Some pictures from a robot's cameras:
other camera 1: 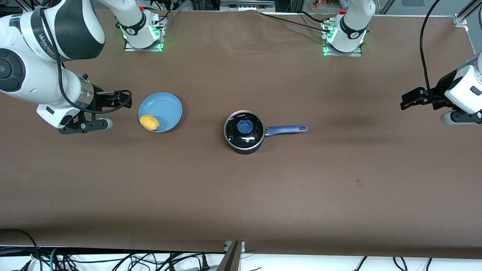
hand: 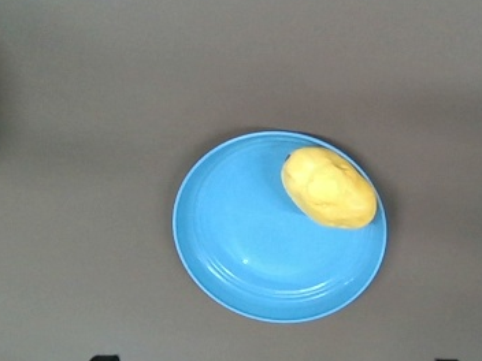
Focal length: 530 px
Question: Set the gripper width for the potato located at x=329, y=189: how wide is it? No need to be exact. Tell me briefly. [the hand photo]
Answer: Something like 6 cm.

